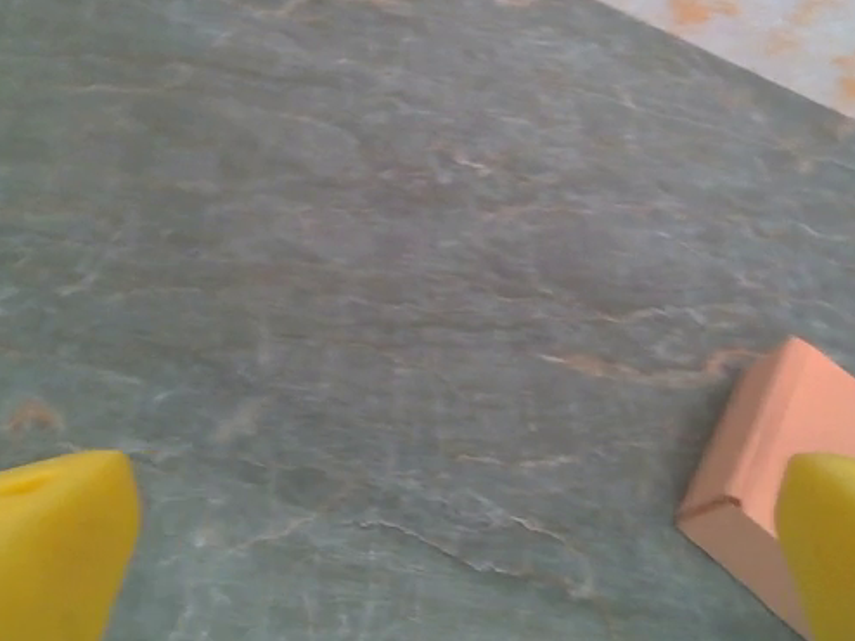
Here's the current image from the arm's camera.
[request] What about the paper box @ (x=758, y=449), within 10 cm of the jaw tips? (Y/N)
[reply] N
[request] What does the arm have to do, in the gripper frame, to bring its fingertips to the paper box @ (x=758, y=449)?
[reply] right by 12.9 cm, down by 13.6 cm and forward by 15.2 cm
